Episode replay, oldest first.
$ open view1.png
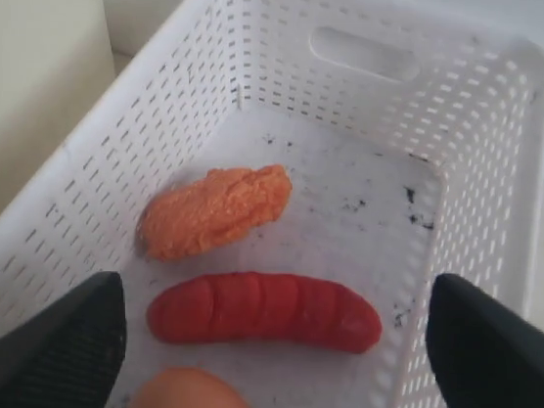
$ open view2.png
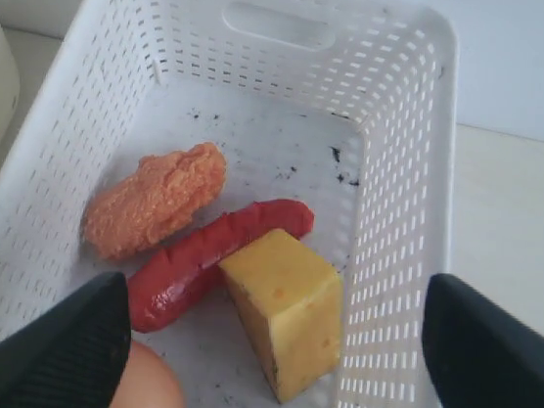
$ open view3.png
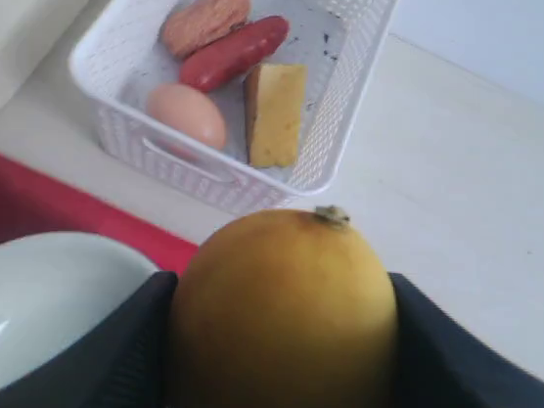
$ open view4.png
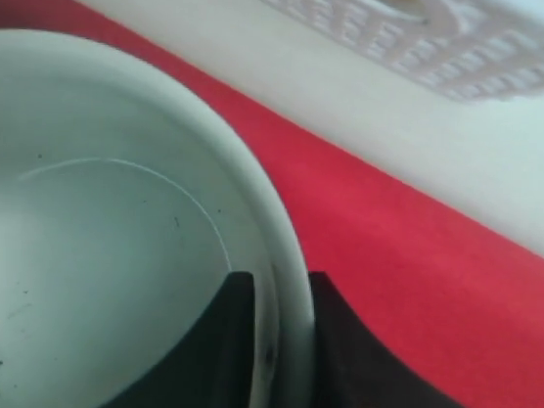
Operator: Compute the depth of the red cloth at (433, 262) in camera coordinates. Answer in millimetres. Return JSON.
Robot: {"result_mm": 146}
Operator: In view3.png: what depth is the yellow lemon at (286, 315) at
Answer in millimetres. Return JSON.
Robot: {"result_mm": 89}
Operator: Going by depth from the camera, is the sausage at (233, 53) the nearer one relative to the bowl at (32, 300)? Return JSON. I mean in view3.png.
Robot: {"result": false}
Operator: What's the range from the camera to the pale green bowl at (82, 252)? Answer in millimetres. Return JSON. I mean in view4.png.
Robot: {"result_mm": 138}
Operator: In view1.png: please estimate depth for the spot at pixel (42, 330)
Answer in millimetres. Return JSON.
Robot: {"result_mm": 89}
